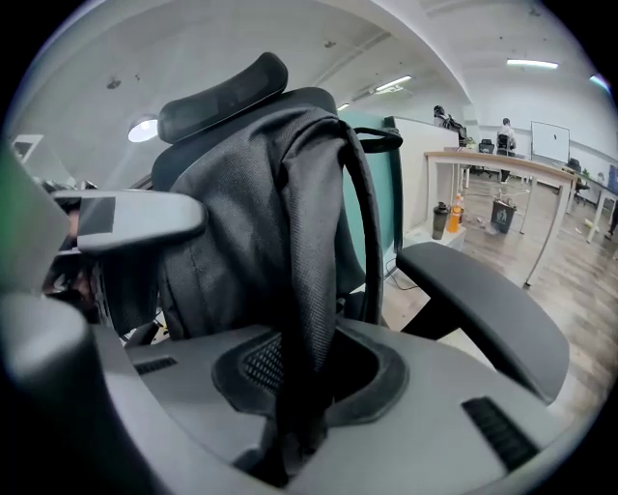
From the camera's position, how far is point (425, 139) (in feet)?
2.353

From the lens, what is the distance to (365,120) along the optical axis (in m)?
0.529

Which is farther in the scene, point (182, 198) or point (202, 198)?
point (202, 198)

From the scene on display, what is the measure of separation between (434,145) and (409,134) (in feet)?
1.340

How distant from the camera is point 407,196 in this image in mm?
781

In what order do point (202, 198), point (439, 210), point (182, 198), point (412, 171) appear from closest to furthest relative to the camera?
point (182, 198)
point (202, 198)
point (439, 210)
point (412, 171)

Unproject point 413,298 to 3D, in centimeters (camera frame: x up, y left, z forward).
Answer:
(-30.6, -59.0, 73.3)

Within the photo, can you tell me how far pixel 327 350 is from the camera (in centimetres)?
8.0

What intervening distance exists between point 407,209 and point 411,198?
3.32 inches

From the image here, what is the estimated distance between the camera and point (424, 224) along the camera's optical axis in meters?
0.886

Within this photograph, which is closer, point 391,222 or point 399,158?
point 399,158

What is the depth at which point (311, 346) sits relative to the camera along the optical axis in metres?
0.078

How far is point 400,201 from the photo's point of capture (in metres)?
0.783

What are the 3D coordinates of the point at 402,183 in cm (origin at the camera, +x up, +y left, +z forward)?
(36.0, -50.7, 72.0)

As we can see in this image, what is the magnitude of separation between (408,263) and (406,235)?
847 mm

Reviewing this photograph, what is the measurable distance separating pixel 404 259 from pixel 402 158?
2.565 feet

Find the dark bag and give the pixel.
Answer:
(241, 213)

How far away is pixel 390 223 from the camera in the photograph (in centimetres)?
86.5
